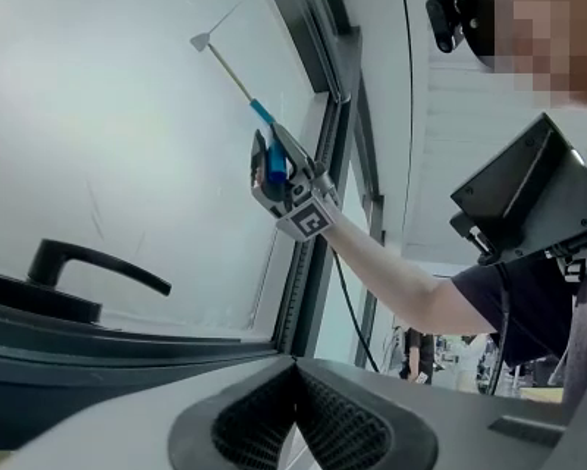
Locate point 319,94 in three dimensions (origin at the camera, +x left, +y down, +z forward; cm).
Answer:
(-7.7, -42.8, 62.0)

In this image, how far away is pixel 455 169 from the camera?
1860mm

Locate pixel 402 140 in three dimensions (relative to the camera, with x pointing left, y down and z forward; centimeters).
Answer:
(-87.7, -77.6, 163.2)

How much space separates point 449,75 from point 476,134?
1.975 ft

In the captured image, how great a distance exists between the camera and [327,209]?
33.7 centimetres

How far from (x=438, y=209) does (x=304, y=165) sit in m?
2.79

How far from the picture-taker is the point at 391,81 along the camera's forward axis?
1.22 m

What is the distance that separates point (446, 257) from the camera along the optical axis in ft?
11.13

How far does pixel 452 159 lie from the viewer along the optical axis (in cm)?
176.8

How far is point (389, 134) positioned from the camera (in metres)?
1.62

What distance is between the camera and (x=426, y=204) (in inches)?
97.91

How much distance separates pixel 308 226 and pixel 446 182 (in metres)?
2.39

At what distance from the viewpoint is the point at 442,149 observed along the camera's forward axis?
1.71 metres

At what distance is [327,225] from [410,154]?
72.90 inches

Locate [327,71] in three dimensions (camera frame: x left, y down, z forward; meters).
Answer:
(-0.098, -0.473, 0.564)

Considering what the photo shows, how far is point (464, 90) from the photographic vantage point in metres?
1.18
